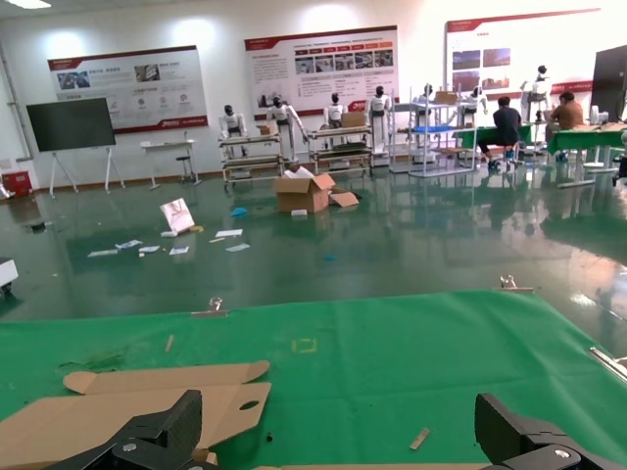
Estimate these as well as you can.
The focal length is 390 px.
(1) Is pixel 105,321 set back farther from the camera than pixel 51,110?
Solution: no
(2) Now find how far pixel 105,321 is from pixel 32,252. Use feet. Digits only.
Solution: 12
(3) Compare the depth of pixel 314,124 and pixel 32,252. Which is farther?
Solution: pixel 314,124
(4) I'd like the distance from the camera to pixel 24,188. Use feet. Digits only.
Solution: 19
(5) how far apart pixel 24,188 and pixel 314,124
Use feet. Digits only.
Solution: 15
(6) Kindly provide the distance between pixel 51,110 and pixel 546,58. Use feet. Digits only.
Solution: 24
(7) nearer the camera? pixel 546,58 or pixel 443,204
Solution: pixel 443,204
